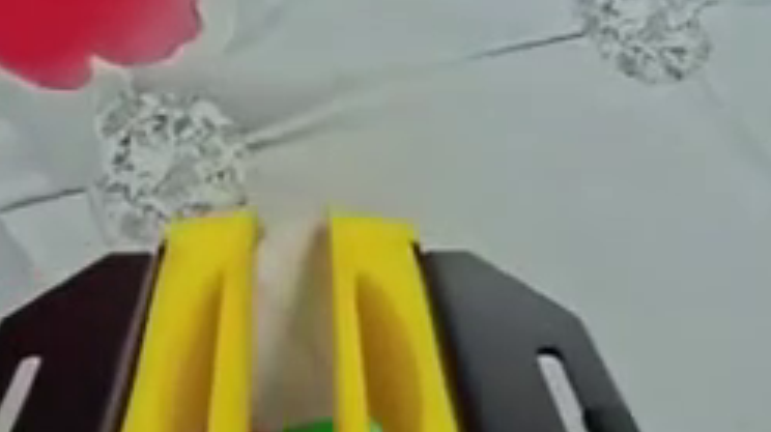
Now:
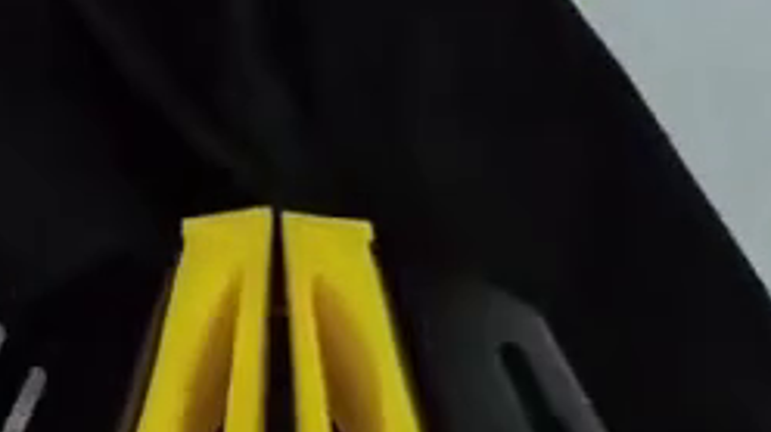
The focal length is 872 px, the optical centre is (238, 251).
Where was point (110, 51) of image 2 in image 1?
out of view
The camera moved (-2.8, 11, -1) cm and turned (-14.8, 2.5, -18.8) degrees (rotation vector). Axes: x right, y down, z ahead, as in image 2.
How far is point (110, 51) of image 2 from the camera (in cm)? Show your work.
In image 1: out of view, so can't triangulate
Depth by eye ≈ 17.1 cm
